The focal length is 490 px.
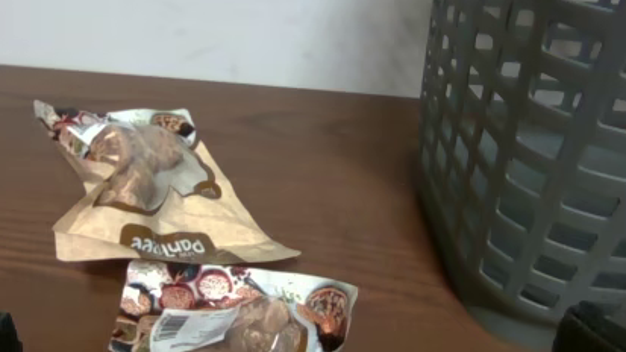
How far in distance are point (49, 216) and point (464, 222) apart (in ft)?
0.987

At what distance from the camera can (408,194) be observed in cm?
44.9

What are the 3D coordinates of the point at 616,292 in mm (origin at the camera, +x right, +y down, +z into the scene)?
(156, 60, 276)

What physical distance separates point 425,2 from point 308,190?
282 mm

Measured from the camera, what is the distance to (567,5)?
0.208 m

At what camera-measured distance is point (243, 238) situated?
0.364 m

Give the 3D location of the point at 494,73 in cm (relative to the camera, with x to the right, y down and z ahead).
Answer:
(9.5, -5.4, 27.3)

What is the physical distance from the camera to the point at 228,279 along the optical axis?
293 millimetres

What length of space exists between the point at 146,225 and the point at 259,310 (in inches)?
4.72

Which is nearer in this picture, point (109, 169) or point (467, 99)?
point (467, 99)

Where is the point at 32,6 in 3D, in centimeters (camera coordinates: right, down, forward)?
(-33.8, -20.4, 55.0)

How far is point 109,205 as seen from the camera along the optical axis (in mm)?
320

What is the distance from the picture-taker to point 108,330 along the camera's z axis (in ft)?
0.929

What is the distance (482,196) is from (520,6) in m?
0.106

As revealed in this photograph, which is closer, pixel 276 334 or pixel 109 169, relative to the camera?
pixel 276 334

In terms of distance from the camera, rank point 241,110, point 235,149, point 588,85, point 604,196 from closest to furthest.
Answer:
point 588,85 → point 604,196 → point 235,149 → point 241,110

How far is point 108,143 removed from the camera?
0.369 m

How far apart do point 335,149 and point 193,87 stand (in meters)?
0.207

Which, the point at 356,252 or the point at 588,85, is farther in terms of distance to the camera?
the point at 356,252

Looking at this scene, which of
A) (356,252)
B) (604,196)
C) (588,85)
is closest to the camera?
(588,85)

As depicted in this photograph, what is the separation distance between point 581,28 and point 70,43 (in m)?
0.561

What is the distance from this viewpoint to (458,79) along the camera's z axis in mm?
332

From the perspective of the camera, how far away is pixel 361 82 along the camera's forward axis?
0.623 m
